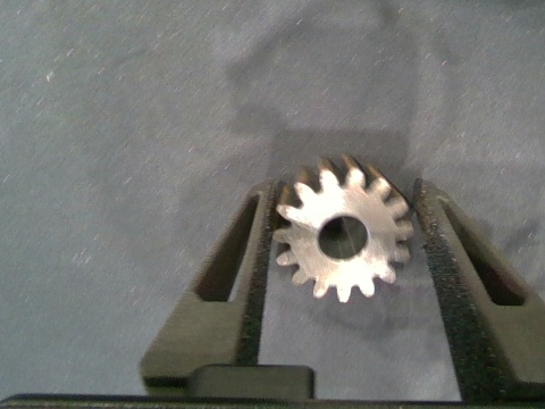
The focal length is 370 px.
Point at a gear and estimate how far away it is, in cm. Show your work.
Location: (346, 232)
Edges: (300, 181), (379, 278)
Apparent span = sqrt((379 - 300)^2 + (278 - 181)^2) = 125 px
Actual span: about 4.0 cm
Depth = focal length * actual span / apparent span = 370 * 4.0 / 125 = 11.8 cm
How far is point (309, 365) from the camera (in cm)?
15.6
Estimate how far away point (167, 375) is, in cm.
6.2
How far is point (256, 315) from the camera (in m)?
0.079
